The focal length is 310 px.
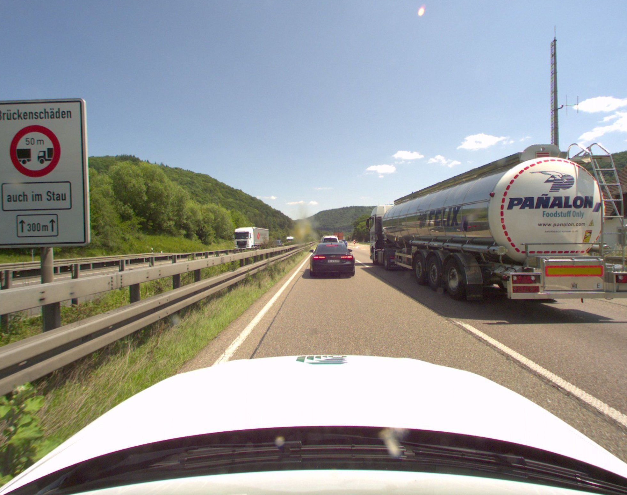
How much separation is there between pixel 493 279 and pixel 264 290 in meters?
5.97

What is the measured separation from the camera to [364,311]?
653 cm

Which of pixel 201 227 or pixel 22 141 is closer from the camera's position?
pixel 22 141

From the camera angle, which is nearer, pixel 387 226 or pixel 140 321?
pixel 140 321

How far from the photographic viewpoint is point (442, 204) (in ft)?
28.9

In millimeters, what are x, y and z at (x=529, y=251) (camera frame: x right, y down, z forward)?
(4077, 68, 5774)

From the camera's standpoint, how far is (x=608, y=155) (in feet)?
18.8

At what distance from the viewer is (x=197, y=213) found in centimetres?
5989

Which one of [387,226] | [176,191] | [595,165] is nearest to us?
[595,165]

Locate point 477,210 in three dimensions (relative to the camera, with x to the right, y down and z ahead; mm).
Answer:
(3589, -804, 6701)

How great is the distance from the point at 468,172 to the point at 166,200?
48988mm

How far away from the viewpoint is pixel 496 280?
7.41 metres

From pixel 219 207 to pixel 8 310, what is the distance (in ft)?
243

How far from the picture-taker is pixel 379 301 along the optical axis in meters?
7.66

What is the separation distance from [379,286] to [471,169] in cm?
434

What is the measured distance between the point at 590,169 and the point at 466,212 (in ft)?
7.45

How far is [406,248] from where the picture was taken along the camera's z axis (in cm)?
1521

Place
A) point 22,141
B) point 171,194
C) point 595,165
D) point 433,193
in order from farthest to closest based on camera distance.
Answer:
point 171,194
point 433,193
point 595,165
point 22,141

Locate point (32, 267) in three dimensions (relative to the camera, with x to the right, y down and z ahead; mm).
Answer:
(-19066, 1344, 21306)

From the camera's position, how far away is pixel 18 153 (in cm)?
436

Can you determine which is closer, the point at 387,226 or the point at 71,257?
the point at 387,226

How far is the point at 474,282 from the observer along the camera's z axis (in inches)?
261

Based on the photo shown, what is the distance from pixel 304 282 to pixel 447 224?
523 cm
